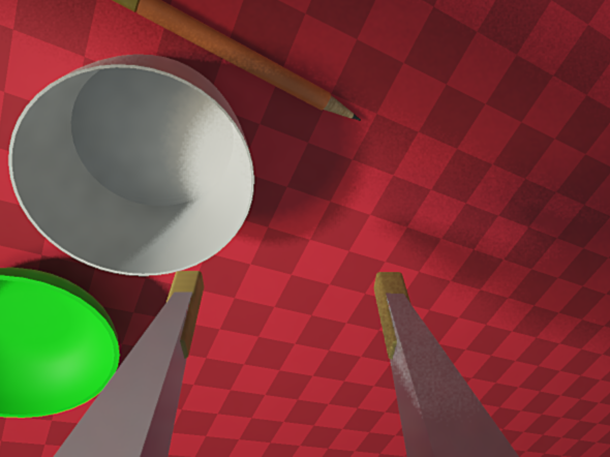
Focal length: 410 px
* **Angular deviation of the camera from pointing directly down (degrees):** 34
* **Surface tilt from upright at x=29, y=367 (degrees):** 54
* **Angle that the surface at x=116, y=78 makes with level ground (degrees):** 0
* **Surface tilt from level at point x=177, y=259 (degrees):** 88
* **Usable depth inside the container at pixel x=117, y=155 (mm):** 59
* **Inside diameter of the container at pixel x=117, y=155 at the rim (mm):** 98
